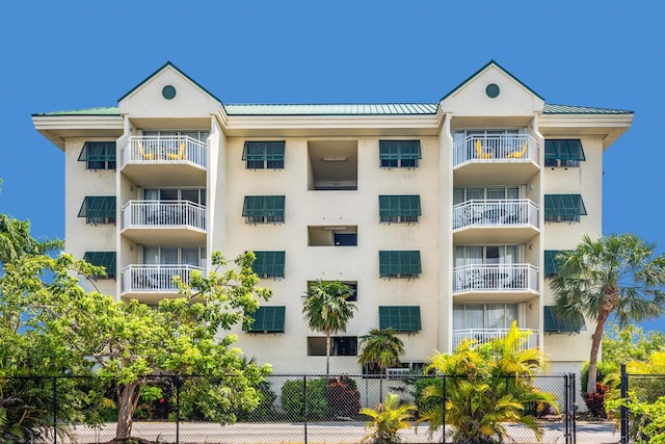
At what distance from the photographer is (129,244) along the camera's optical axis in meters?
33.4

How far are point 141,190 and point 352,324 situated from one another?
11.8 m

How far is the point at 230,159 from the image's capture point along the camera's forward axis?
114 ft

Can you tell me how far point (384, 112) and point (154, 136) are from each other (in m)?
10.8

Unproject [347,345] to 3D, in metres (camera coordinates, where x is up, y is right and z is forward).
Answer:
(-5.71, 0.70, 33.97)

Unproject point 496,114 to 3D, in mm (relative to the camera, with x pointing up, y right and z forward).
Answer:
(4762, 7281, 32750)

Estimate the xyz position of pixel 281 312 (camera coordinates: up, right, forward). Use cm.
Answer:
(-412, -234, 3353)

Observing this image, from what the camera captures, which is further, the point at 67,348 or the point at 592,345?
the point at 592,345

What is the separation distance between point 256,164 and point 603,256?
1599 centimetres

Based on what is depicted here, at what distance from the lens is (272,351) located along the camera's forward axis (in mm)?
33594

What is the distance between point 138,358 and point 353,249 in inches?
645

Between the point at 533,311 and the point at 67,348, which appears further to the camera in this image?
the point at 533,311

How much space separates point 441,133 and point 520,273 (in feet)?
24.2

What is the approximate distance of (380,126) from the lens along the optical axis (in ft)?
111

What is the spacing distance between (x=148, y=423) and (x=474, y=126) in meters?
19.1

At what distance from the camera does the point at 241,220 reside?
34.5 meters

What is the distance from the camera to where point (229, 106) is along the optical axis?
131 feet

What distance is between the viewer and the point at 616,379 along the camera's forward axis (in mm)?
21359

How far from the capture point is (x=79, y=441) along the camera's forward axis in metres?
22.4

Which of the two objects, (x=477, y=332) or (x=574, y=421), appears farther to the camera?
(x=477, y=332)

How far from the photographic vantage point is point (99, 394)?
69.1 ft
